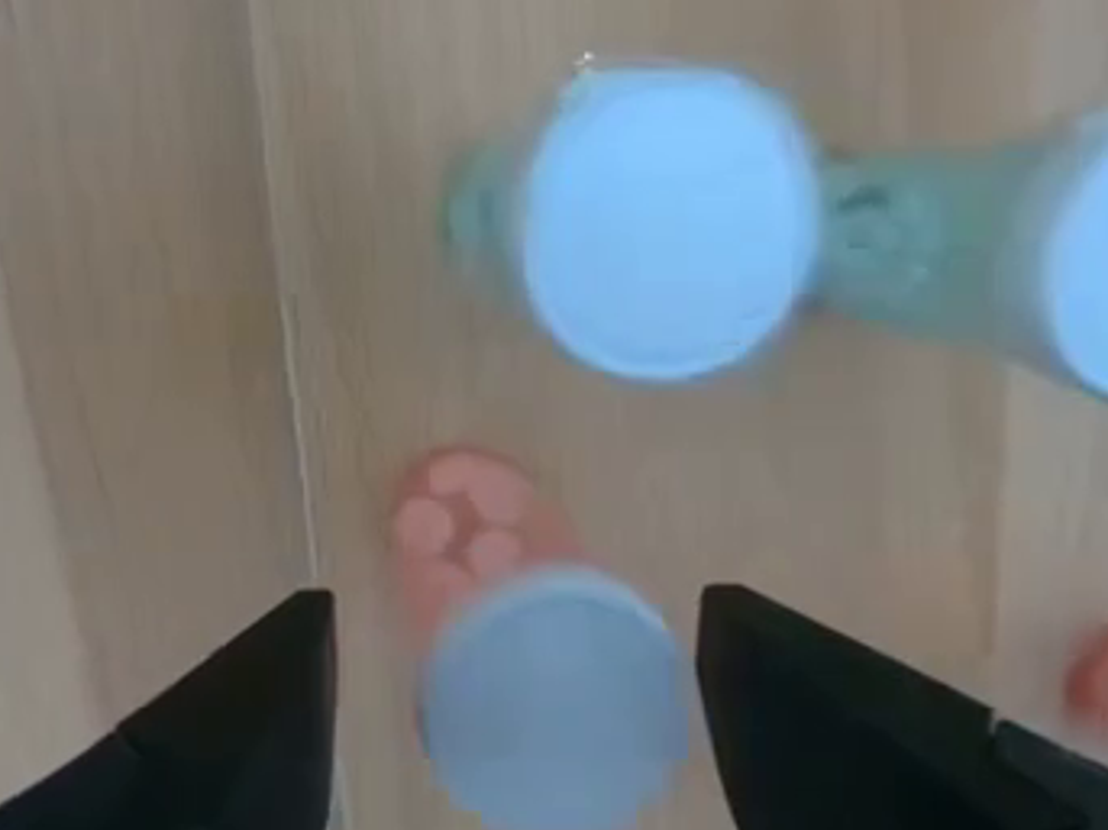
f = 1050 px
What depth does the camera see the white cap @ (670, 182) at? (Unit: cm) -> Around 8.6 centimetres
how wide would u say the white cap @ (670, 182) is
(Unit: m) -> Around 0.025 metres
